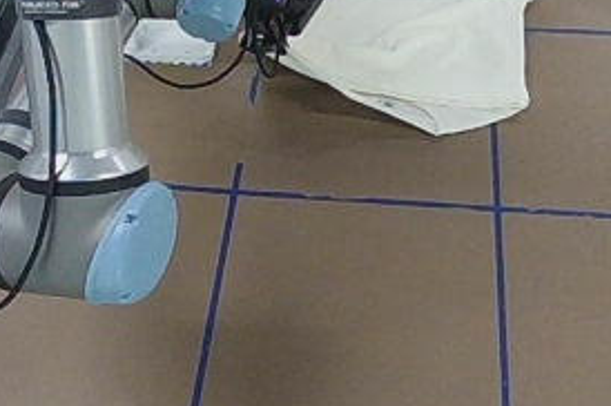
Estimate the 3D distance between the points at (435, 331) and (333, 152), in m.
0.34
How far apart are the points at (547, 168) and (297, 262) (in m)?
0.42
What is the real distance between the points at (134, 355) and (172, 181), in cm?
29.4
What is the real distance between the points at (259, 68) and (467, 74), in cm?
35.3
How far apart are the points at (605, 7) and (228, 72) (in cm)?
69.6
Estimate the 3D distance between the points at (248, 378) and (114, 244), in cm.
41.8
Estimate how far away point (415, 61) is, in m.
1.41
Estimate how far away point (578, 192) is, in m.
1.26
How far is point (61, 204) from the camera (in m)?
0.71
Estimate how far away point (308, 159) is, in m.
1.29
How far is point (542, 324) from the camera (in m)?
1.12
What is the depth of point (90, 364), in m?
1.09
